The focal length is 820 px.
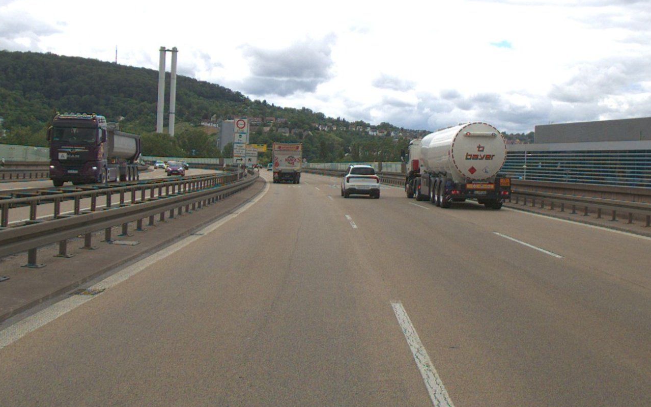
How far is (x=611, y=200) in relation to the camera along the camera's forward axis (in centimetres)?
2528

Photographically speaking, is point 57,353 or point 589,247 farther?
point 589,247

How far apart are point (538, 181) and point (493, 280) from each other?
1062 inches

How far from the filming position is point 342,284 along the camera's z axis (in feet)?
36.2

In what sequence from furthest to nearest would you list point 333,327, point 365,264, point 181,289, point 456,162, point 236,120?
1. point 236,120
2. point 456,162
3. point 365,264
4. point 181,289
5. point 333,327

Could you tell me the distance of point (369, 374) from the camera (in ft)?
20.8

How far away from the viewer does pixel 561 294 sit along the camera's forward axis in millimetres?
10498

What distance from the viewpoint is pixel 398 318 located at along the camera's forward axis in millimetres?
8612

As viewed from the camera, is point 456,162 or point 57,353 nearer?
point 57,353

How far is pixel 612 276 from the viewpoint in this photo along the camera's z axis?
1247 cm

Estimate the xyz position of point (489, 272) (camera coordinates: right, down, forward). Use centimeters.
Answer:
(253, 101, 1268)

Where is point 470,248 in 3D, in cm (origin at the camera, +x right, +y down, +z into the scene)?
(291, 85, 1648)

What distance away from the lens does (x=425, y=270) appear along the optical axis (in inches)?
501

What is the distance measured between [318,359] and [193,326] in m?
1.79

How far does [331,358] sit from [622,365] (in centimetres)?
236

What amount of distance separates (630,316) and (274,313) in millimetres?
3892

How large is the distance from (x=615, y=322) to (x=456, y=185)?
24201mm

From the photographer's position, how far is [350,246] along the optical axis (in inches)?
650

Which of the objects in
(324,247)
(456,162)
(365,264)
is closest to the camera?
(365,264)

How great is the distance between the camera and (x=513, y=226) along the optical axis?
22.9m

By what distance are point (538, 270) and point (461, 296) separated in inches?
127

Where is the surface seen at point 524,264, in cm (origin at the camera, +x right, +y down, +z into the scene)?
(336, 98, 1389)

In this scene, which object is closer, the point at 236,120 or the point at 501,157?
the point at 501,157
